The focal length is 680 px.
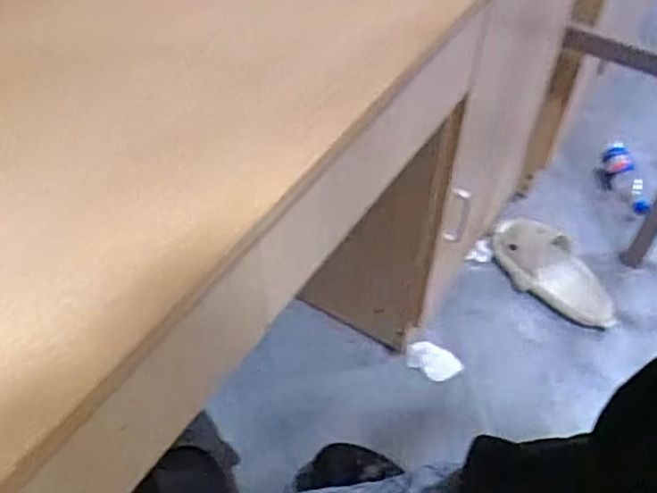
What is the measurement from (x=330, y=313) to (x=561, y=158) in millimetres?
649

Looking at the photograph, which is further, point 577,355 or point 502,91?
point 577,355

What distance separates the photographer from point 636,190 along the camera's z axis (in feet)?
4.457

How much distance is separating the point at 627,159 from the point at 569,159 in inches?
4.90

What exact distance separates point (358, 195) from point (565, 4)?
597 millimetres

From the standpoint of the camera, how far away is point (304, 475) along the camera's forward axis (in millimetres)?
999

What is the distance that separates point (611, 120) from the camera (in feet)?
4.832

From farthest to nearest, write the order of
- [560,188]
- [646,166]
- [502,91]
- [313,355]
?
[560,188] → [646,166] → [313,355] → [502,91]

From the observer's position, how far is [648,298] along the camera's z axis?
4.094 ft

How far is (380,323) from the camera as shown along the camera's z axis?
1.131 m

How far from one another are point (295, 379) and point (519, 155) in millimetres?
573

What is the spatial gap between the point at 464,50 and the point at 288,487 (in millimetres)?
705

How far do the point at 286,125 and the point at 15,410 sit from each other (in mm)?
374

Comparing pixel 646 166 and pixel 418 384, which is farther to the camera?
pixel 646 166

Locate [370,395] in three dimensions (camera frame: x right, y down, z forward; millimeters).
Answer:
(69, 246, 1134)

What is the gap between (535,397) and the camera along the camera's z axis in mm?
1134

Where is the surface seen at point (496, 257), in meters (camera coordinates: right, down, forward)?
(0.310, 0.021, 1.262)

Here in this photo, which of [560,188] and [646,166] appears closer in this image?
[646,166]

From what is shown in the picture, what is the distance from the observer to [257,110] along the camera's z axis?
2.011 feet

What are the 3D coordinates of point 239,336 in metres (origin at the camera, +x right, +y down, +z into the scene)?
(-0.066, 0.067, 0.512)

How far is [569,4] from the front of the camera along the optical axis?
1.027 meters

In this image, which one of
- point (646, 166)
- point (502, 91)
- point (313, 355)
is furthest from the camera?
point (646, 166)

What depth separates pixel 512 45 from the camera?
96.2 cm
